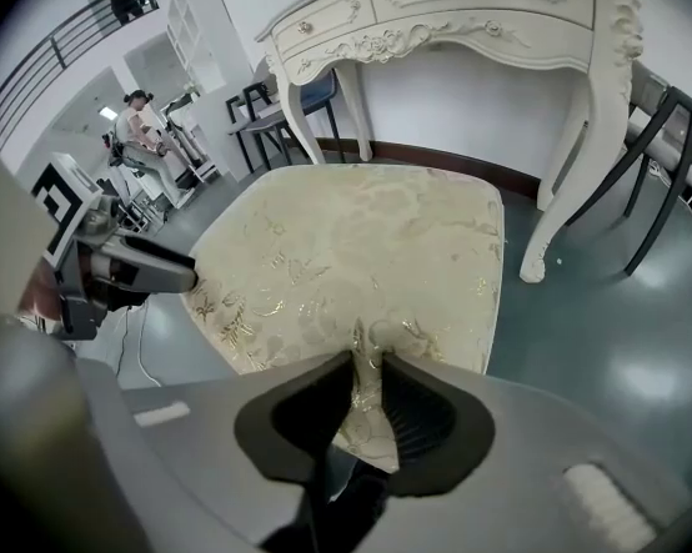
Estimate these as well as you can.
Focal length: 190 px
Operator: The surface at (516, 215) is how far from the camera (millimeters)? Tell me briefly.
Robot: The camera sees the surface at (516, 215) at a depth of 545mm.
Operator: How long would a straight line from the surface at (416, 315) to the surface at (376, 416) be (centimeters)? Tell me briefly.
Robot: The distance separating the surface at (416, 315) and the surface at (376, 416) is roughly 6.7cm.
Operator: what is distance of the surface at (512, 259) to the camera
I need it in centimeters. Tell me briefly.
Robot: The estimated depth of the surface at (512, 259) from the camera is 48.5cm.
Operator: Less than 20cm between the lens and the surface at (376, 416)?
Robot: Yes
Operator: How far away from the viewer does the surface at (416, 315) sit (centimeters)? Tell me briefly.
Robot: In this image, the depth of the surface at (416, 315) is roughly 11.1cm.
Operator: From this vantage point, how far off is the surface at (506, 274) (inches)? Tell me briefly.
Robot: Seen from the camera, the surface at (506, 274) lies at a depth of 18.7in.
